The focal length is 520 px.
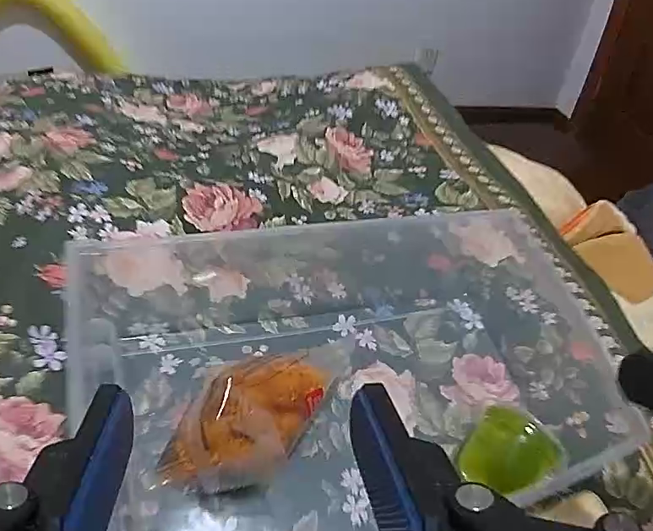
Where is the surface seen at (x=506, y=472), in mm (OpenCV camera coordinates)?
(89, 97, 224)

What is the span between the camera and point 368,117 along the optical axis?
1.722ft

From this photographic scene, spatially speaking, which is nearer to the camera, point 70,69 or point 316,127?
point 316,127

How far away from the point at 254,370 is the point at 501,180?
351mm

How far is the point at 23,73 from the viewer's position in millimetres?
1071

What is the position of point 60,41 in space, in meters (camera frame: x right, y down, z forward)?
(-0.634, -0.557, 1.069)

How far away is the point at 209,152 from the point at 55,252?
210mm

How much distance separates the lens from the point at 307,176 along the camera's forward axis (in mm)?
448

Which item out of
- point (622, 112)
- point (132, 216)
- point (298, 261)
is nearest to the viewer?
point (298, 261)

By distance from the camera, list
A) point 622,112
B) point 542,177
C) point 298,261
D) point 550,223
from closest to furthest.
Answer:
point 298,261 < point 550,223 < point 542,177 < point 622,112

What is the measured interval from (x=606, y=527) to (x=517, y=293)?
0.245m

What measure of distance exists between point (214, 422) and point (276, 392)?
0.031 metres

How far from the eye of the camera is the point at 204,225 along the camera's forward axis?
1.142 feet

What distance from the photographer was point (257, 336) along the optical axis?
0.292 meters

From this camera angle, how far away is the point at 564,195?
0.479m

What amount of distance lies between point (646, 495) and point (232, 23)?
1357 millimetres

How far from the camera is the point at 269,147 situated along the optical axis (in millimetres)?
457

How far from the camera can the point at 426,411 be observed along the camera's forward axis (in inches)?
10.99

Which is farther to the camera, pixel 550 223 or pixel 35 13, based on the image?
pixel 35 13

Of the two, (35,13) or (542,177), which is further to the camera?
(35,13)

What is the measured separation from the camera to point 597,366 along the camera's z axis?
0.805 ft

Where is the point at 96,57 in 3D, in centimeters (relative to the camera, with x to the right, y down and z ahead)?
(-55.8, -52.5, 113.3)

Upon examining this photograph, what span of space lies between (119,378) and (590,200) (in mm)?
1865
